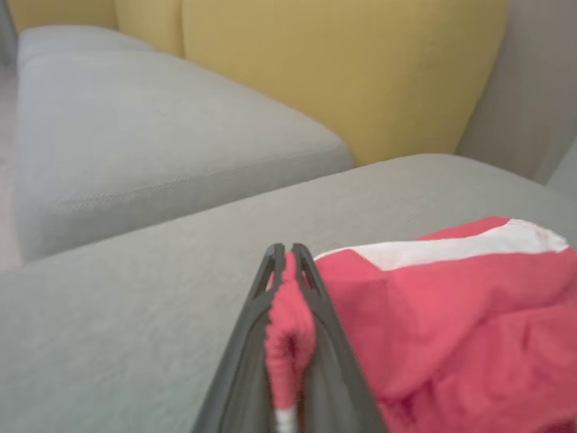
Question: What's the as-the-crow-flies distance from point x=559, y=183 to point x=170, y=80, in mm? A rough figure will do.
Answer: 1123 millimeters.

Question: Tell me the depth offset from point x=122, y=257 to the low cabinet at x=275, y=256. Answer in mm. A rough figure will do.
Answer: Not in view.

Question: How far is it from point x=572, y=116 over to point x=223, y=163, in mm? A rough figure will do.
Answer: 712 millimeters.

